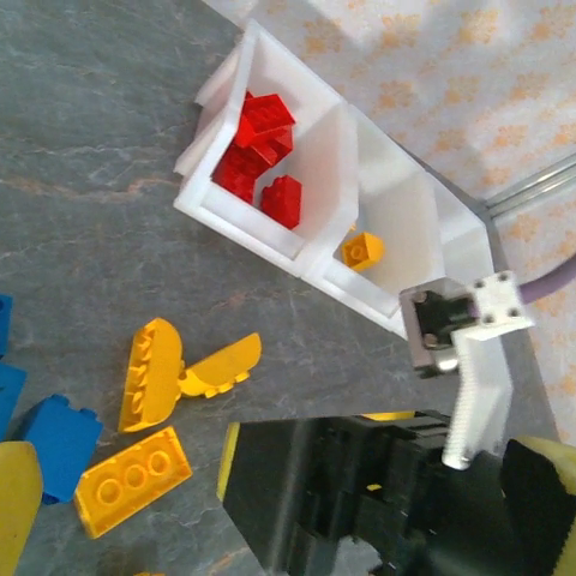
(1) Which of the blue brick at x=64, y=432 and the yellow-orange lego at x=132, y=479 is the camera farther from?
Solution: The yellow-orange lego lies farther out.
